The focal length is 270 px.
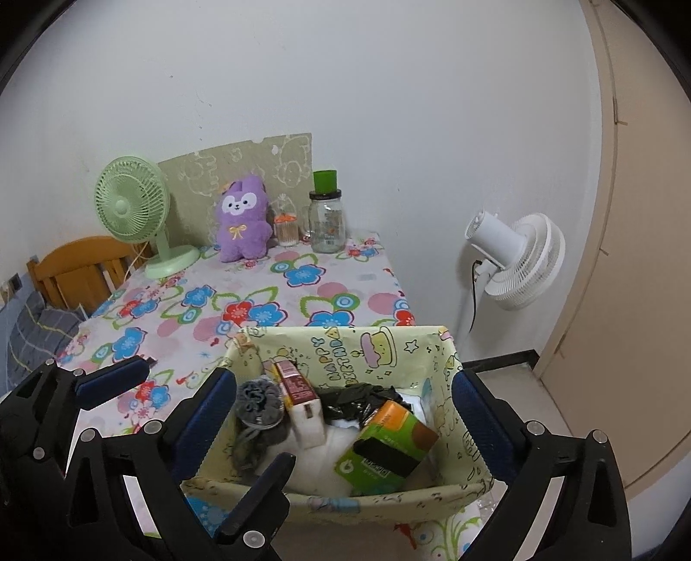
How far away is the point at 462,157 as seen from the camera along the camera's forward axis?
2.017 feet

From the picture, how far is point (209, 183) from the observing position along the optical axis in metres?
0.62

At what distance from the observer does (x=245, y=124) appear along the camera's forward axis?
545mm

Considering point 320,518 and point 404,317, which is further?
point 404,317

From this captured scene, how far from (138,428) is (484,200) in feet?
3.06

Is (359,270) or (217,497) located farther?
(359,270)

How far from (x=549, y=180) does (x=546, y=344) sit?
31.09 inches

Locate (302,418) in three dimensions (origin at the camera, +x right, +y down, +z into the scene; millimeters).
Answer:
(-31, 92, 182)

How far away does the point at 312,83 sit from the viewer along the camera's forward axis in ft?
1.64

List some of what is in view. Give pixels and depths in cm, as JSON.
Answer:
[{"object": "yellow-green cartoon box", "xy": [345, 345], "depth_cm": 23.8}, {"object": "green desk fan", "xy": [133, 207], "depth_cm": 41.8}, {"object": "grey drawstring pouch", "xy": [258, 403], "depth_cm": 18.2}, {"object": "purple plush", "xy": [242, 225], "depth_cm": 57.1}, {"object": "small orange-lidded jar", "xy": [286, 228], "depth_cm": 62.9}, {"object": "white fan", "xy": [518, 263], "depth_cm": 56.3}]

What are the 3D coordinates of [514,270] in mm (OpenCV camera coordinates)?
(429, -64, 569)

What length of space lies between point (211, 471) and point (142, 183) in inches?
21.90

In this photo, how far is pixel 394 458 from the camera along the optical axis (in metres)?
0.17

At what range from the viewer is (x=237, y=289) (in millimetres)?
487

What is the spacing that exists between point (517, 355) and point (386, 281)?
106.1cm

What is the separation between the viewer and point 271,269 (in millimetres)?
549

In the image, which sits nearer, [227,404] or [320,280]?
[227,404]

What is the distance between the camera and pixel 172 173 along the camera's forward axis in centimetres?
58.5
